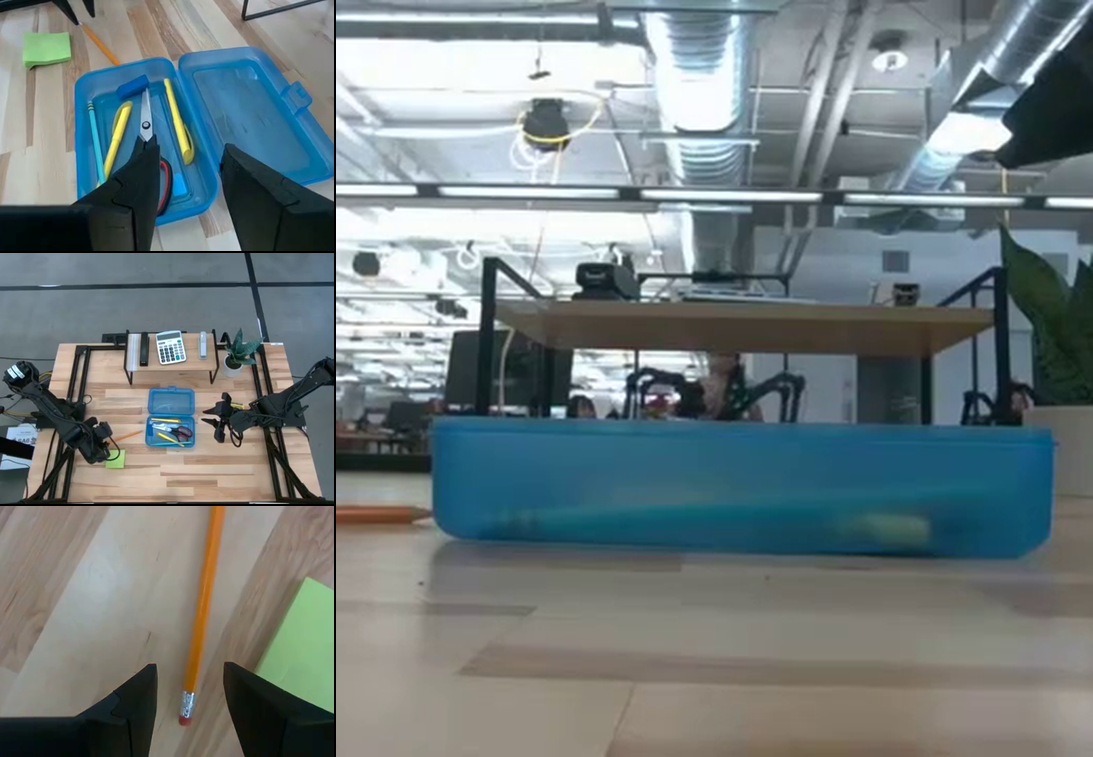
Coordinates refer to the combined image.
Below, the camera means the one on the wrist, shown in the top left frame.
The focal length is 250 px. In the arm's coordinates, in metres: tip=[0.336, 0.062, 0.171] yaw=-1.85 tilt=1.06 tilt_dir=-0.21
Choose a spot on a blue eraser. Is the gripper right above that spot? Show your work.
Blue eraser: at (132, 88)
Going straight down, the gripper lands at: (202, 247)
Offset right in the image ≈ -0.083 m
Offset up in the image ≈ 0.207 m
Image right, in the arm's axes = (cos(yaw), sin(yaw)) = (cos(-1.85), sin(-1.85)) = (-0.276, -0.961)
Image up, in the arm's axes = (-sin(yaw), cos(yaw)) = (0.961, -0.276)
Move = offset right * image right + offset up * image up = -0.083 * (-0.276, -0.961) + 0.207 * (0.961, -0.276) = (0.222, 0.023) m
Target = tip + move = (0.336, 0.062) + (0.222, 0.023) = (0.558, 0.085) m
Length of the move = sqrt(0.222^2 + 0.023^2) = 0.223 m
Lined up (within 0.02 m)? 0.223 >= 0.02, so no
